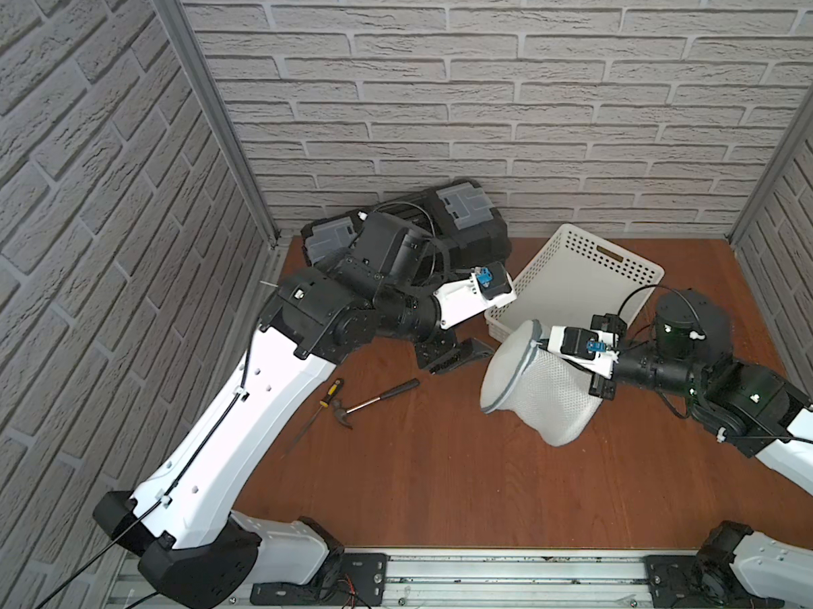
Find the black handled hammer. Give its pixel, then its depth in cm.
(339, 410), 92.5 cm
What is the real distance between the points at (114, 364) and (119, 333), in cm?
4.7
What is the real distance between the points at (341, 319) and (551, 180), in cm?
82.8
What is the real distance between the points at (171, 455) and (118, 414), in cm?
45.9
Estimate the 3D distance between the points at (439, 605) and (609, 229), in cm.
90.8
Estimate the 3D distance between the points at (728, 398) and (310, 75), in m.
0.902
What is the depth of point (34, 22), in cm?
58.9
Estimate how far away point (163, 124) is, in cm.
84.4
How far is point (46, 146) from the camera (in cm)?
60.6
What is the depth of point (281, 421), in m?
0.424
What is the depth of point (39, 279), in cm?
60.2
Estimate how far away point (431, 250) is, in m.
0.982
